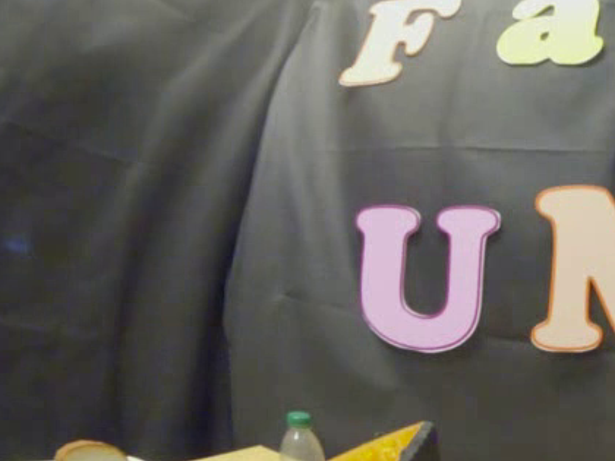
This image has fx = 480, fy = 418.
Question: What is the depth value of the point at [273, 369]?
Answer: 103.8 centimeters.

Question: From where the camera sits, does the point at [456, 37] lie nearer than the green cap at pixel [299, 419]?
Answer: No.

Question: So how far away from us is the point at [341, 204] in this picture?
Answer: 102.1 centimeters.

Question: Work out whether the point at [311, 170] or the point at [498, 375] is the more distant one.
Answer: The point at [311, 170].

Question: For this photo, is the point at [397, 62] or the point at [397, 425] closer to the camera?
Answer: The point at [397, 425].

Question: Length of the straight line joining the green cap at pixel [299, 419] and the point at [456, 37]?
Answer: 90.3 centimeters.

